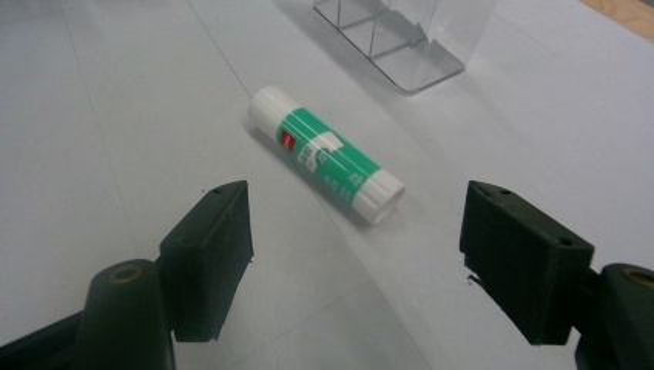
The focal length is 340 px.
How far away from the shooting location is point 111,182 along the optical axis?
18.3 centimetres

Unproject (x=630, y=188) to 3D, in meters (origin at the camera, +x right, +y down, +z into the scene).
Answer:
(0.174, 0.002, 0.190)

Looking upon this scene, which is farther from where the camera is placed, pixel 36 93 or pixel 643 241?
pixel 36 93

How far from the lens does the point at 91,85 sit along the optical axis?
8.76 inches

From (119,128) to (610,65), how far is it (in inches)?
13.59

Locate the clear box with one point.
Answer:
(400, 39)

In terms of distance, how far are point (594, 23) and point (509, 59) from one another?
0.101 meters

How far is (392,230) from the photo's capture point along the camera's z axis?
0.172 m

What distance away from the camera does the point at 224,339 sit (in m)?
0.144

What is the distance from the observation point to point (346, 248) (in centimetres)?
16.7

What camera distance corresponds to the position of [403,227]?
0.174 metres

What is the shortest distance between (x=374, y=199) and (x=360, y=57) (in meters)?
0.133

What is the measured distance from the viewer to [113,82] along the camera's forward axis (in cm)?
22.4

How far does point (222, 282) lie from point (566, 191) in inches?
7.67

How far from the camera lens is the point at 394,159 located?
0.645ft

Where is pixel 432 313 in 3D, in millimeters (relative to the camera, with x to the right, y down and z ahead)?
(48, 59, 152)

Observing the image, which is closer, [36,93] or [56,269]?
[56,269]

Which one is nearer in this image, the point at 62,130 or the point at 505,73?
the point at 62,130

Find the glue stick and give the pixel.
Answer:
(326, 154)
